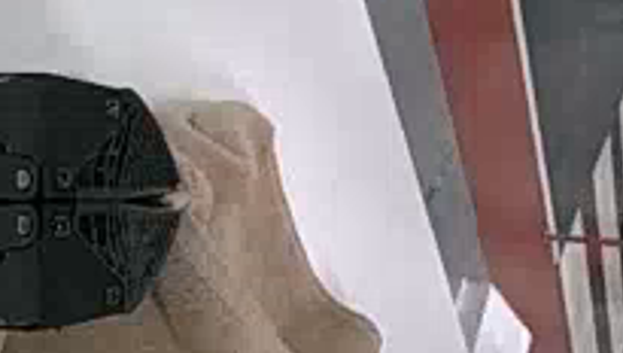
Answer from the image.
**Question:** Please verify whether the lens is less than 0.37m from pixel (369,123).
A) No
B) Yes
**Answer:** A

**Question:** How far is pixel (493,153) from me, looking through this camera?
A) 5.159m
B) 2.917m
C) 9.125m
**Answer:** B

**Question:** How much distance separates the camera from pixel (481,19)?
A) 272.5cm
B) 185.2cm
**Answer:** A

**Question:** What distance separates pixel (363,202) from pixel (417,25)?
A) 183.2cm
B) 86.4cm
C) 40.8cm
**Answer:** A

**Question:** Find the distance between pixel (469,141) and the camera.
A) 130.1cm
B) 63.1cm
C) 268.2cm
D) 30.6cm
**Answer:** C

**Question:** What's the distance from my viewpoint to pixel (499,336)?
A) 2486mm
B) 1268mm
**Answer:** A

